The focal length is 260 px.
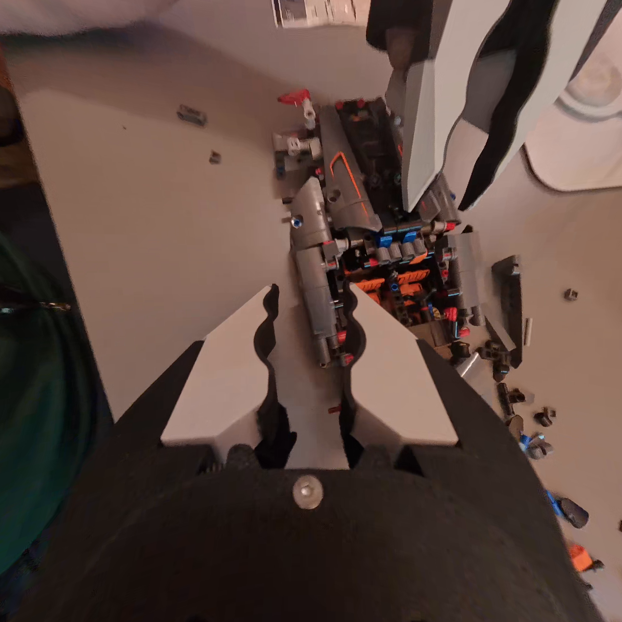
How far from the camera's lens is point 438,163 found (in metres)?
0.130

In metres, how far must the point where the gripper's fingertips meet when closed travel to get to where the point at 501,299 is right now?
0.172

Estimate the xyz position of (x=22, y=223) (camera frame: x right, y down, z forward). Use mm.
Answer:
(-298, -91, 270)

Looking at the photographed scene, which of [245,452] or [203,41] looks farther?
[203,41]

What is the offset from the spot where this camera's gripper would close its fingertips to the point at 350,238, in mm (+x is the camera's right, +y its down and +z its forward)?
(24, -31, 12)

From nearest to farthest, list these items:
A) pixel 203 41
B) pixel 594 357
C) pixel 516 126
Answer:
pixel 516 126 < pixel 594 357 < pixel 203 41

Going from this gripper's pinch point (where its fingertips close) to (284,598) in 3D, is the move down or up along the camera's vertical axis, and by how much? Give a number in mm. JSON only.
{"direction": "down", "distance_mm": 57}

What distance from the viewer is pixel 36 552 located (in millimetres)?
223

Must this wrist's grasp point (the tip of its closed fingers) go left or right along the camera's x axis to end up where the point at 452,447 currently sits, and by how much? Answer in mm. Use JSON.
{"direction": "right", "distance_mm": 33}

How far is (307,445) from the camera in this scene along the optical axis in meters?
0.188

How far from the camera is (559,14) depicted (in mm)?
107

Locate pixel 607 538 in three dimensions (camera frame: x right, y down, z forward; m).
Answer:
(0.217, 0.167, 0.191)

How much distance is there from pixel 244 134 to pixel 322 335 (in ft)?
0.634

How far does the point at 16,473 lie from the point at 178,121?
0.947 feet

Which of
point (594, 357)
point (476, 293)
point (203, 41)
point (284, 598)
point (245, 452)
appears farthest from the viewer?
point (203, 41)

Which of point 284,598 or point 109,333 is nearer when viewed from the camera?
point 284,598

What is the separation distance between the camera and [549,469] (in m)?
0.197

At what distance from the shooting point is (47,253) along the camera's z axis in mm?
259

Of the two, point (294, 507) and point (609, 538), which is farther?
point (609, 538)

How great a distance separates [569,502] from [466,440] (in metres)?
0.221

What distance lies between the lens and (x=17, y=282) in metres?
0.199

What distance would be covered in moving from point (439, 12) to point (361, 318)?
0.117 metres

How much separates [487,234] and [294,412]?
0.222m

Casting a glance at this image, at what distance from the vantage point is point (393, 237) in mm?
161

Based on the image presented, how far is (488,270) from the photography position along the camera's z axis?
0.223 metres

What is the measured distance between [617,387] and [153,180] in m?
0.416

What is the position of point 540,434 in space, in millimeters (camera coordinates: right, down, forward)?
(175, 94, 199)
